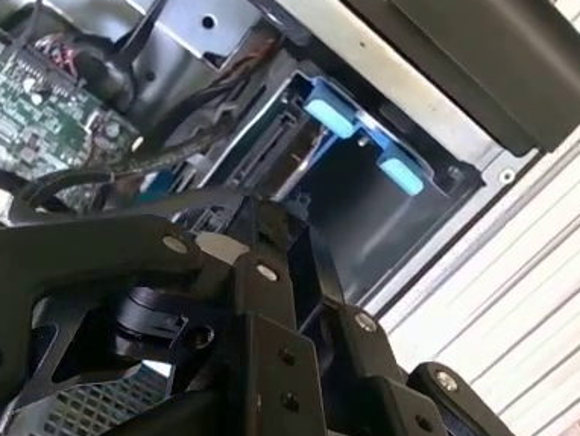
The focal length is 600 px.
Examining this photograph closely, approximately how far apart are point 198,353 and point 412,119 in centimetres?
10.4

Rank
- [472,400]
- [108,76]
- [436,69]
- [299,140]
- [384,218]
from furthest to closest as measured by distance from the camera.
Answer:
[108,76] → [384,218] → [299,140] → [436,69] → [472,400]

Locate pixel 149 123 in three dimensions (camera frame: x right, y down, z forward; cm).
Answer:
(-7.7, -5.1, 33.1)

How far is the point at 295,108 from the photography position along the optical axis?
19.4cm

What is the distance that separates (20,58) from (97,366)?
9.86 inches

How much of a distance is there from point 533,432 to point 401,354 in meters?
0.135

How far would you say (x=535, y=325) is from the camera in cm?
41.7

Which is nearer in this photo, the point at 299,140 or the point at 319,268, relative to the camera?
the point at 319,268

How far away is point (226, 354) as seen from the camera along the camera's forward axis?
92mm

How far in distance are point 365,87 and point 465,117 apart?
32 millimetres

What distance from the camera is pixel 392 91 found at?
0.176 metres

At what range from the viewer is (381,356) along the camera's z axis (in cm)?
11.4

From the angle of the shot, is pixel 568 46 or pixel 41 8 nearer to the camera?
pixel 568 46

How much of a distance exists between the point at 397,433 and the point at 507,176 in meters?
0.124

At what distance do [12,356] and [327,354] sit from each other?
0.064 metres

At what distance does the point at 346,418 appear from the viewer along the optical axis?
100mm

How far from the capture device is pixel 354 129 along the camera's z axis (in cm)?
21.0

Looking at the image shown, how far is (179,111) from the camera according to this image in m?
0.246

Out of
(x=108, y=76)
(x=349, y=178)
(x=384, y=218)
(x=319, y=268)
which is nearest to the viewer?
(x=319, y=268)

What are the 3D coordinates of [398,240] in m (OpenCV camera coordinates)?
(0.040, 0.009, 0.224)

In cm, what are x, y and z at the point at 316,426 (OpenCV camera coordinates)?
(0.4, 2.8, 7.9)

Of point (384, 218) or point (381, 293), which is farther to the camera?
point (384, 218)

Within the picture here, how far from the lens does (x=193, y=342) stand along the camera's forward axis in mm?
107
